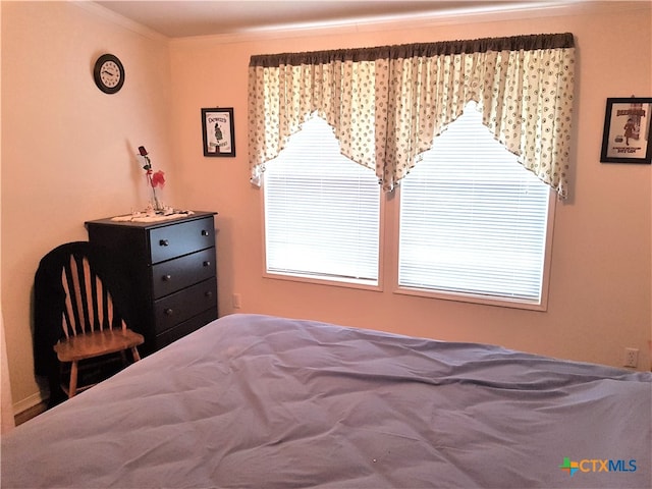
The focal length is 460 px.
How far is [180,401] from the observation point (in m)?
1.54

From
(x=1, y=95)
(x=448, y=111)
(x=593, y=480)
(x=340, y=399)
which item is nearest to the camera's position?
(x=593, y=480)

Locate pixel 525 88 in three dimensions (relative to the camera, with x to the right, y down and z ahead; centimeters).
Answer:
(123, -97, 281)

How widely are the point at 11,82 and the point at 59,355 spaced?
1.53 metres

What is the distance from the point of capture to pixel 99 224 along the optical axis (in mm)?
2979

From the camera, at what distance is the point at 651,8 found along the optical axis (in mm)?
2588

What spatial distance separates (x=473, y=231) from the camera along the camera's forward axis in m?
3.16

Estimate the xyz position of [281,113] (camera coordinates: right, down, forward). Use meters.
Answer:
(-0.33, -0.98, 3.40)

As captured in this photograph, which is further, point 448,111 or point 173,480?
point 448,111

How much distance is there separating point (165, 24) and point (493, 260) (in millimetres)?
2886

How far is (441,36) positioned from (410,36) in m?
0.21

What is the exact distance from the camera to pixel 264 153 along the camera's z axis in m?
3.51

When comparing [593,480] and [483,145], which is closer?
[593,480]

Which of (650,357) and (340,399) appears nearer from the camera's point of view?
(340,399)

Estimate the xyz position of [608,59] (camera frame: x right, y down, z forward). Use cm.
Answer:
(167, -109, 270)

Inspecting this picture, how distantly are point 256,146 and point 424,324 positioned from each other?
6.10ft

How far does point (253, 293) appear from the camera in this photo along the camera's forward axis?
3.85 meters

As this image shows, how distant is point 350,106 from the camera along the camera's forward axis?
10.5 feet

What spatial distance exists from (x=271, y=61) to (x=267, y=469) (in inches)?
115

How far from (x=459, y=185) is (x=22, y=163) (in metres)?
2.69

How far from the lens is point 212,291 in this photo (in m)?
3.58

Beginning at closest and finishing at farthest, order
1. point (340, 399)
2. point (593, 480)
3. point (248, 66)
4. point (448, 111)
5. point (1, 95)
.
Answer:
point (593, 480) < point (340, 399) < point (1, 95) < point (448, 111) < point (248, 66)

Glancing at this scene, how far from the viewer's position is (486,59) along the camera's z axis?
2.85 m
